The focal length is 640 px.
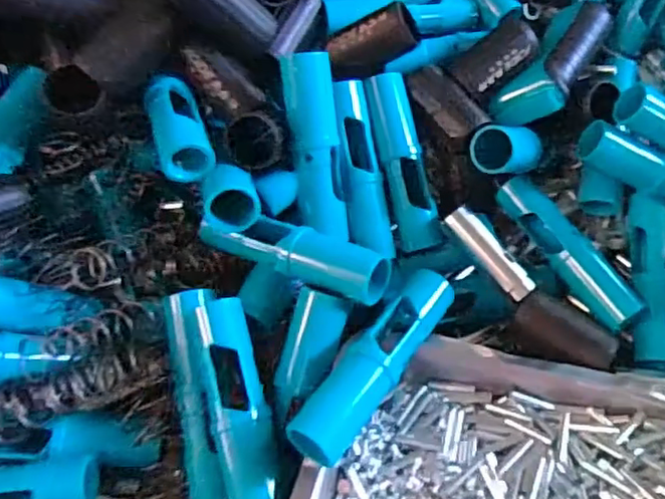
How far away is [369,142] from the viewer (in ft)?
1.348

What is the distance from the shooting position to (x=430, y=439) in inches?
14.26

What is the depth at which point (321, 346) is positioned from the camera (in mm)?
365

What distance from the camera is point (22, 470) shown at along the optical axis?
37.1cm

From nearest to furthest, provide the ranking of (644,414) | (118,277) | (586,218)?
(644,414) < (118,277) < (586,218)

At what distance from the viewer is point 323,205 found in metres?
0.396

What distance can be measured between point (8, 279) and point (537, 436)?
309 millimetres

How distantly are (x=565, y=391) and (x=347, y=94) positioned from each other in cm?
22.5

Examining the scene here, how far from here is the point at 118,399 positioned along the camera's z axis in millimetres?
383

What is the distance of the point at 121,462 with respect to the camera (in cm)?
38.3

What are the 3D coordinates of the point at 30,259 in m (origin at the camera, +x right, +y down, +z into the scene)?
(-0.172, 0.004, 0.395)

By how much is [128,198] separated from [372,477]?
227 millimetres

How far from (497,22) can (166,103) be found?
0.811 feet

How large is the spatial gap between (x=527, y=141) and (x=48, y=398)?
33.3 centimetres

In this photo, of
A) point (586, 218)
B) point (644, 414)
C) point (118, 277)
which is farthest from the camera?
point (586, 218)

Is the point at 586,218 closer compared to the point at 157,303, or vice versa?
the point at 157,303

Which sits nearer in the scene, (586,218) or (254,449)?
(254,449)

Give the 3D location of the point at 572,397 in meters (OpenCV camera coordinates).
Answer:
(0.138, 0.084, 0.361)

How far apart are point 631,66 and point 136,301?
378mm

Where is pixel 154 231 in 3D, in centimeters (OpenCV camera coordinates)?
(-11.0, -1.3, 41.8)

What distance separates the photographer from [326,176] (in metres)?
0.393

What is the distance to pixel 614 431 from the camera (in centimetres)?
34.7
